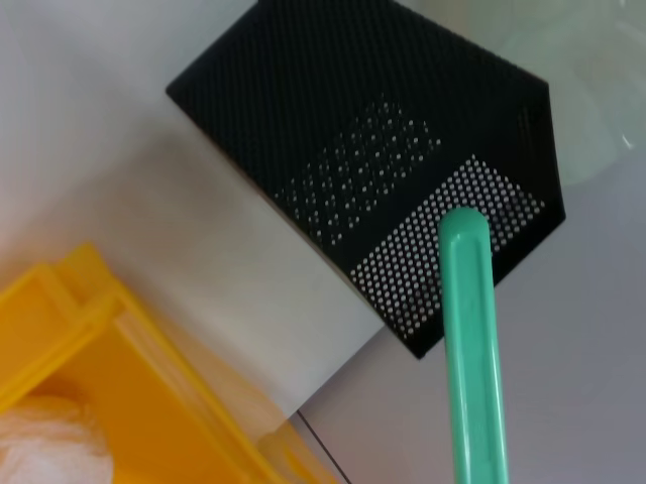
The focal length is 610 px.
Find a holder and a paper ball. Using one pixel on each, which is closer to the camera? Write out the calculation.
Holder: at (353, 162), depth ~ 16.5 cm
Paper ball: at (45, 452), depth ~ 22.8 cm
Depths: 16.5 < 22.8
Closer: holder
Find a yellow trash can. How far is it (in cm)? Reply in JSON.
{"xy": [132, 394], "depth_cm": 27.8}
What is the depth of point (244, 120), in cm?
19.1
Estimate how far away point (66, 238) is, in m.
0.228
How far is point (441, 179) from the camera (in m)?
0.152
